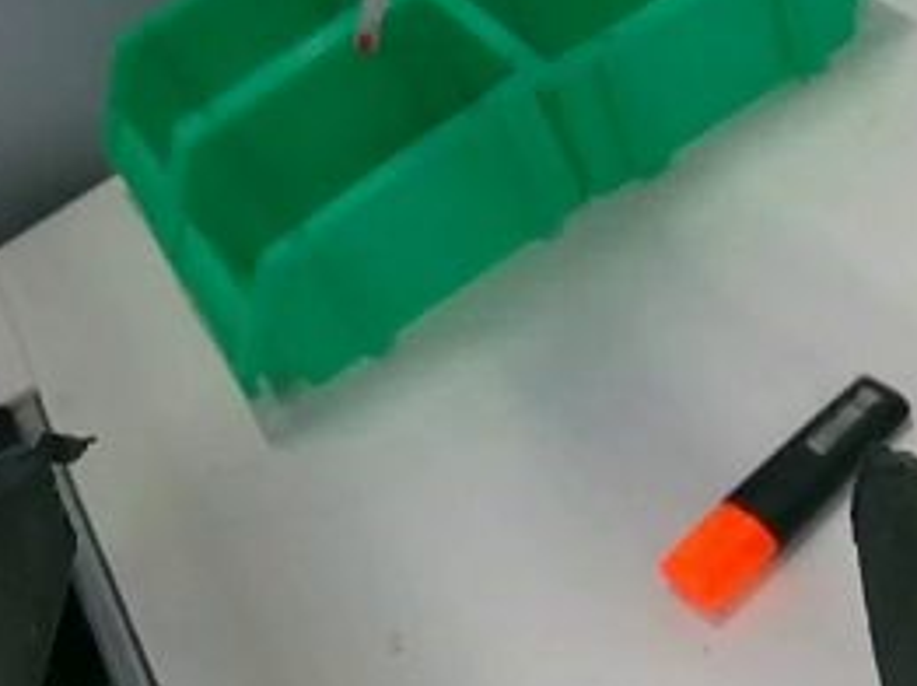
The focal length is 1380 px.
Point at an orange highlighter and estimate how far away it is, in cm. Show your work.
Location: (715, 561)
Edge pixels: (684, 600), (894, 389)
Span in the image = √((894 − 684)² + (600 − 389)²) = 298 px
Physical span ≈ 10.7 cm
Depth = focal length × physical span / span in the image = 1380 × 10.7 / 298 = 49.6 cm
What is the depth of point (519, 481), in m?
0.527
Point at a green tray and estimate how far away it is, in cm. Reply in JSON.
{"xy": [491, 138], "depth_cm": 56.4}
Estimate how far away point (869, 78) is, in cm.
62.1
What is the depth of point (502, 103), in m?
0.556
